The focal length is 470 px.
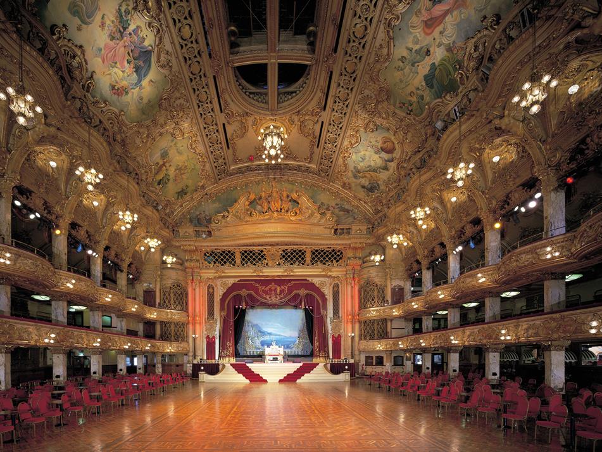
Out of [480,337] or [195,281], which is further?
[195,281]

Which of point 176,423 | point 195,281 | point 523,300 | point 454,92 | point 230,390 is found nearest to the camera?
point 176,423

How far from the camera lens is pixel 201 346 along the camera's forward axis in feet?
95.2

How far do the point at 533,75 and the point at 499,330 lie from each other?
852cm

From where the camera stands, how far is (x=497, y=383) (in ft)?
53.6

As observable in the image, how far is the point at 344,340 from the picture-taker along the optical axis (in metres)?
29.4

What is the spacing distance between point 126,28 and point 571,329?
53.9ft

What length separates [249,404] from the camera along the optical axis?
15419 mm

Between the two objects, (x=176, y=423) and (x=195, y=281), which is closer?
(x=176, y=423)

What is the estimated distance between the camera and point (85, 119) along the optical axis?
53.3ft

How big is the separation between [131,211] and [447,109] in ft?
48.9

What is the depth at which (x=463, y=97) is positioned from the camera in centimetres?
1640

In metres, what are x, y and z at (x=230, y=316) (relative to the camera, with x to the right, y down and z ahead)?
(-4.61, 5.82, 30.11)

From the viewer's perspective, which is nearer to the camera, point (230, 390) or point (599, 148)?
point (599, 148)

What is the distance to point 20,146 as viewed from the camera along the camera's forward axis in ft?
46.6

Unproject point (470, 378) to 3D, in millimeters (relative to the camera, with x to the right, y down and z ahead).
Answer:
(6928, 6235, 19660)

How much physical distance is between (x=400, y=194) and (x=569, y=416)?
1584 centimetres

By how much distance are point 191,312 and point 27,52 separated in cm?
1985

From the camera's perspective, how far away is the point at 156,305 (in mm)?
28414

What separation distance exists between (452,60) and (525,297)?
13616 mm

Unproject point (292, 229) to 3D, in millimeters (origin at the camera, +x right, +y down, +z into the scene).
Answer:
(-538, 200, 29063)

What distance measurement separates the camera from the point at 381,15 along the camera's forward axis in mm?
16656

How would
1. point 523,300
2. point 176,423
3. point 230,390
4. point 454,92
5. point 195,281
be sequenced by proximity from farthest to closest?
point 195,281
point 523,300
point 230,390
point 454,92
point 176,423
